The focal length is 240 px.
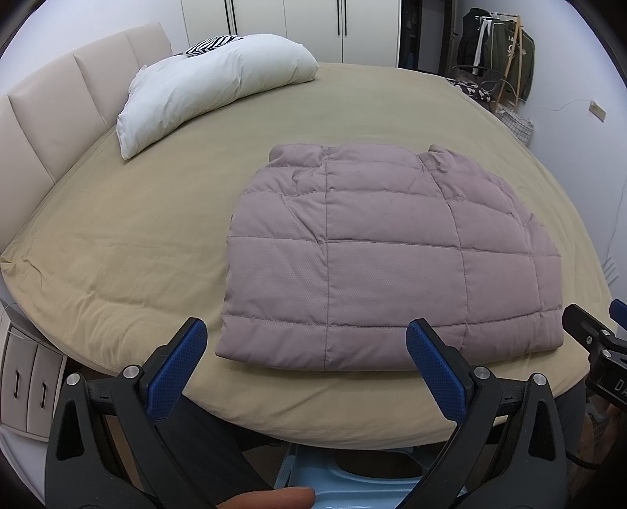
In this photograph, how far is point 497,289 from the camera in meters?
0.177

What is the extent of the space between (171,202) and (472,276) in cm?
43.4

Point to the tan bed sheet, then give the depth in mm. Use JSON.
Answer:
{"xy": [137, 243], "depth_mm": 309}

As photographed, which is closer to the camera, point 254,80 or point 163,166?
point 163,166

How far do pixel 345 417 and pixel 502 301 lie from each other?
18.1 cm

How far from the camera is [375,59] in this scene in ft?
5.122

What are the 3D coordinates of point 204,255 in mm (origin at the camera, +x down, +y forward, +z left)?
(3, 284, 131)

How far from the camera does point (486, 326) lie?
15.9 cm

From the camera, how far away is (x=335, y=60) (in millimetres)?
1612

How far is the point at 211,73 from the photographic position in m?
0.569

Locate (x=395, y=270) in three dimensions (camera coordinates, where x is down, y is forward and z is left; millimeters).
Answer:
(15, 201, -76)

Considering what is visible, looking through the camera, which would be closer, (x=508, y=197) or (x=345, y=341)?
(x=345, y=341)

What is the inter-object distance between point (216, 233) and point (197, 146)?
0.304m

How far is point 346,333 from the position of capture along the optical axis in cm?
18.1

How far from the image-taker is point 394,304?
18.5cm

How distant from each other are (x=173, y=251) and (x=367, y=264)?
249 mm

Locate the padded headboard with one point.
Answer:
[51,125]

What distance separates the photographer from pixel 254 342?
0.604ft

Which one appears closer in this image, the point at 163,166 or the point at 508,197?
the point at 508,197

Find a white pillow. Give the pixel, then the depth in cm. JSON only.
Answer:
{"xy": [211, 86], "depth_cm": 58.8}
